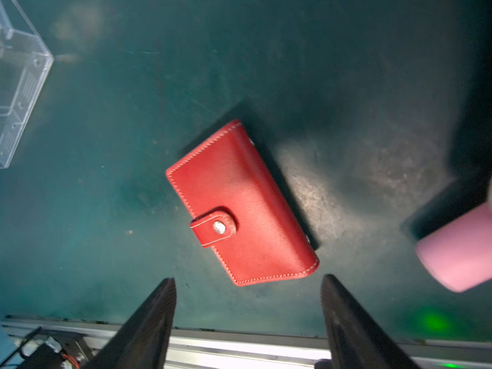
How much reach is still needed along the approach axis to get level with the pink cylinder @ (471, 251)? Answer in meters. I'd say 0.009m.
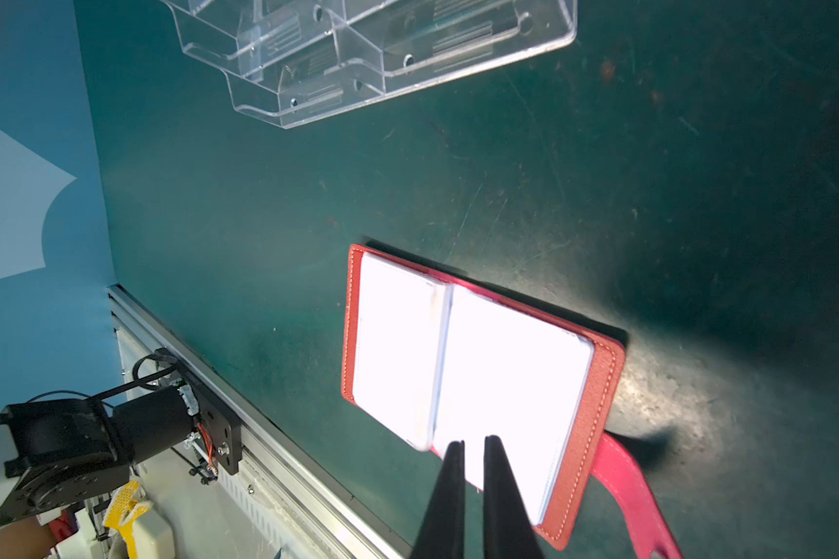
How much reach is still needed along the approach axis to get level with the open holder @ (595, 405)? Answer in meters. I'd say 0.041m.
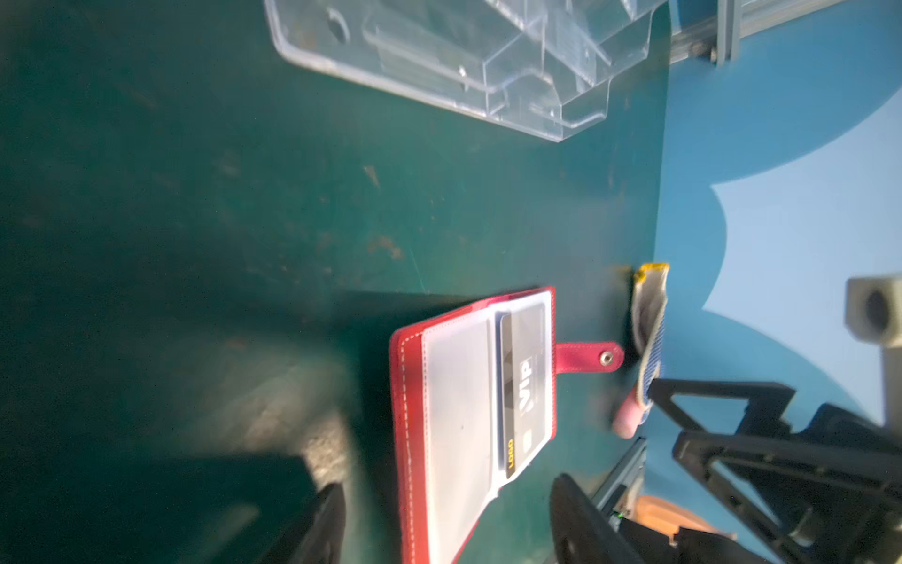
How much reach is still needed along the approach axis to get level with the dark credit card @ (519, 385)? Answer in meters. I'd say 0.073m.
